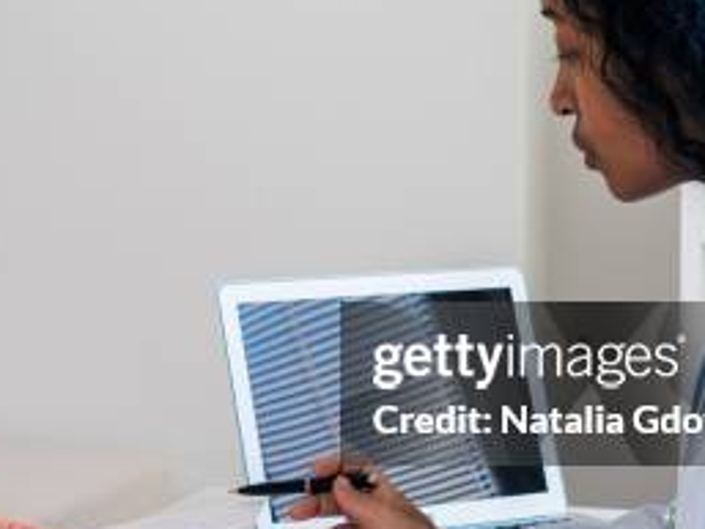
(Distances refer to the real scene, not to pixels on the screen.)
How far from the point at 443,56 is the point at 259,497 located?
1225 millimetres

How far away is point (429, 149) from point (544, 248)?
0.79 ft

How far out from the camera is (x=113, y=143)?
9.22 ft

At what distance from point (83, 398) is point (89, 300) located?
0.47 ft

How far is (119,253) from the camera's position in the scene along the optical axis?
111 inches

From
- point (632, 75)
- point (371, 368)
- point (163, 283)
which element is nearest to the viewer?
point (632, 75)

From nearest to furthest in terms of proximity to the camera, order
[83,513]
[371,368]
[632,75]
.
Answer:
[632,75]
[371,368]
[83,513]

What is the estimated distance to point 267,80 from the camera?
276 cm

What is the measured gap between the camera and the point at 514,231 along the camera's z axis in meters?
2.69

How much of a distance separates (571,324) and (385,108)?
16.3 inches

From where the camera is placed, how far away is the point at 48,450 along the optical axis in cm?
281

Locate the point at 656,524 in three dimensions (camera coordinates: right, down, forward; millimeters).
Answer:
(246, 211, 1651)

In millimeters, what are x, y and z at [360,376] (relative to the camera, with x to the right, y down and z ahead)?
(7, 107, 1913)

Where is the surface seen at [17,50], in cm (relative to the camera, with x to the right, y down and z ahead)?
(-48, -31, 283)

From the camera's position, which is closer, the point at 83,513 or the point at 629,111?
the point at 629,111

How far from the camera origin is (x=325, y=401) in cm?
189

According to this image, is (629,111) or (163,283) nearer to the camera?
(629,111)

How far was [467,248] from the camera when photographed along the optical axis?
272cm

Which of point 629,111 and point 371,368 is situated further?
point 371,368

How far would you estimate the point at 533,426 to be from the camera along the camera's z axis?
6.65 feet

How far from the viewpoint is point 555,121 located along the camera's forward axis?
2.84 m

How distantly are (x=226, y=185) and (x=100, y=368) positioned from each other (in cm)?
33

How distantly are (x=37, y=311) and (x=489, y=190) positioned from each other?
0.68 m
